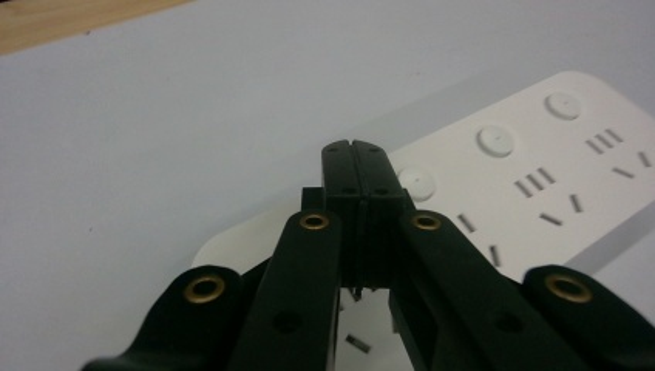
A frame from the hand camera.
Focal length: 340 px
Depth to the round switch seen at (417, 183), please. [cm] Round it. About 13 cm.
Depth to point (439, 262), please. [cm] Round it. About 6 cm.
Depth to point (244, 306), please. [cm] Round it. About 6 cm.
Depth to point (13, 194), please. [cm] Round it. About 16 cm.
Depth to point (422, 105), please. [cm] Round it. About 19 cm.
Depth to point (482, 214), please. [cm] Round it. About 13 cm.
